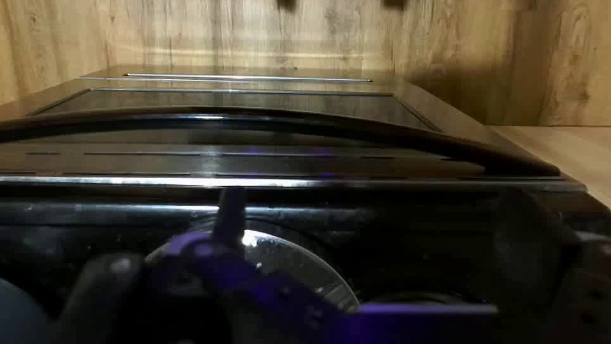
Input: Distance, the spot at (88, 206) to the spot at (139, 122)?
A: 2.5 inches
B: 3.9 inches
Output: B: 3.9 inches
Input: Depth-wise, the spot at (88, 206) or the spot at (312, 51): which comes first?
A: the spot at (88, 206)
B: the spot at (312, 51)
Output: A: the spot at (88, 206)
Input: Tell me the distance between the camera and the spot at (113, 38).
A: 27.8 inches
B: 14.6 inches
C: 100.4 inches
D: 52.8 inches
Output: D: 52.8 inches
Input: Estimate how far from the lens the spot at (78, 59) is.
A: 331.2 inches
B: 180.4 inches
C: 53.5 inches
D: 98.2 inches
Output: C: 53.5 inches
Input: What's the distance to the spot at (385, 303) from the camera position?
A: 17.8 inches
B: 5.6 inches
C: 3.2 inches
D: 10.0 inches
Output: A: 17.8 inches
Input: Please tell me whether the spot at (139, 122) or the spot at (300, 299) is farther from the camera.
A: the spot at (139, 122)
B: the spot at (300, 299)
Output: A: the spot at (139, 122)
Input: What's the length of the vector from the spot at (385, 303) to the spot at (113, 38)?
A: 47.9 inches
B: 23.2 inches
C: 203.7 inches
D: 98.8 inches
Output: A: 47.9 inches
